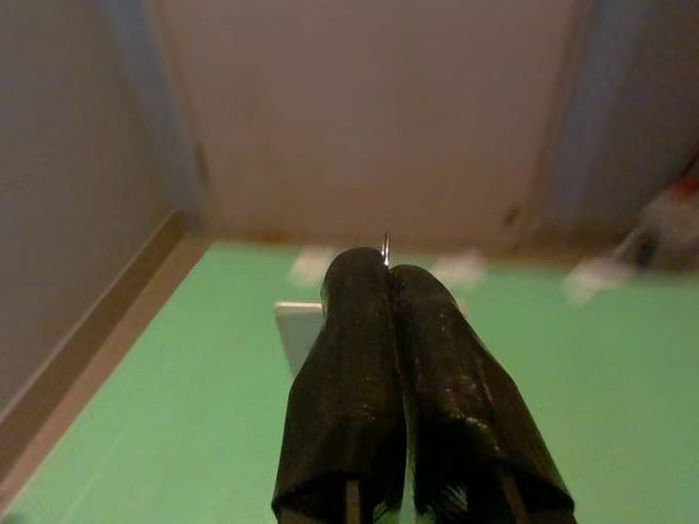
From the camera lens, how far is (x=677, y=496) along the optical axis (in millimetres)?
255

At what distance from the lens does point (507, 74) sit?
0.897 meters

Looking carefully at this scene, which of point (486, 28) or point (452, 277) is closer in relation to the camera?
point (452, 277)

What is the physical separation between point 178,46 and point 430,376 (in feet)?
3.653

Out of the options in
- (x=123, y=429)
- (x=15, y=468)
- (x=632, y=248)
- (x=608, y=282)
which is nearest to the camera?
(x=123, y=429)

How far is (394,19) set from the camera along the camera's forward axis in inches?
34.18

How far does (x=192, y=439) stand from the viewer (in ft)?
0.957

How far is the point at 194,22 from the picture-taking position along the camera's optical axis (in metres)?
0.939

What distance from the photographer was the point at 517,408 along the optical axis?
6.1 centimetres

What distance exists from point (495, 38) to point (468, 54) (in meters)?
0.057

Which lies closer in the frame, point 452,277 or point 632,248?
point 452,277

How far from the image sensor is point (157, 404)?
315 mm

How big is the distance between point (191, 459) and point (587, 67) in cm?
96.0

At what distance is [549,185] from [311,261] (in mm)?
770

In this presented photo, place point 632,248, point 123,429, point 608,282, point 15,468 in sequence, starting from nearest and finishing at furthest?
point 123,429
point 608,282
point 15,468
point 632,248

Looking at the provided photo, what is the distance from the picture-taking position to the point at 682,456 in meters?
0.273

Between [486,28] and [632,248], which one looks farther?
[632,248]

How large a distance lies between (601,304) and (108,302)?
101.3 centimetres

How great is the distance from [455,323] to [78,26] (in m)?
1.100

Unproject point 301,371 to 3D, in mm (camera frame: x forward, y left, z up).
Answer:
(64, 7, -16)

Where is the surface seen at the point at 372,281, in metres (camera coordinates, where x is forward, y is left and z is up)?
(0.079, -0.004, -0.004)

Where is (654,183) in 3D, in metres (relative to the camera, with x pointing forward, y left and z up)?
(0.962, -0.664, 0.166)

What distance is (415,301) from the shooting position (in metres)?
0.075
